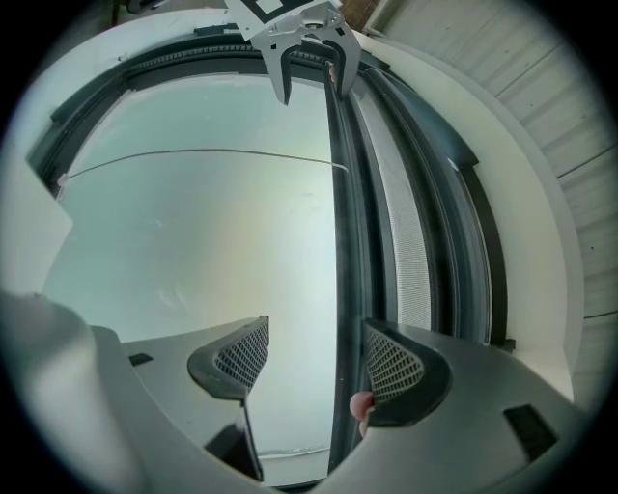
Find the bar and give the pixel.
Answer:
(344,240)

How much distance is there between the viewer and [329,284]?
0.554 feet

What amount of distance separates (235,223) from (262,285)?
0.247 ft

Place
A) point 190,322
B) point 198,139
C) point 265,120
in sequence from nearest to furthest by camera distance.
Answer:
1. point 190,322
2. point 198,139
3. point 265,120

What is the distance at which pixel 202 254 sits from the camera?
0.441ft

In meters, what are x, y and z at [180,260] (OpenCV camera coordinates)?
(-0.140, 0.013, 0.125)

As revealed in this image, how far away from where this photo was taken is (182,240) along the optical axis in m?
0.13

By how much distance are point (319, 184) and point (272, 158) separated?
7.7 centimetres

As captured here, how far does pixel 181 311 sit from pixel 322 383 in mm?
178

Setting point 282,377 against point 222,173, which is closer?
point 282,377

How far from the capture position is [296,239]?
6.68 inches

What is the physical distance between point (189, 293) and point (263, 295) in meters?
0.08

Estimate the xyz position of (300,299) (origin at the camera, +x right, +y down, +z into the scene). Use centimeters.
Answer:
(-1.1, 5.7, 15.5)

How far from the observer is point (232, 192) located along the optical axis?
0.16m

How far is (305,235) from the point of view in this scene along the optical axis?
0.571ft

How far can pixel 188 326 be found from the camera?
11.4 centimetres

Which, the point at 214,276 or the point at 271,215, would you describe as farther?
the point at 271,215

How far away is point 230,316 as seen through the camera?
130 millimetres
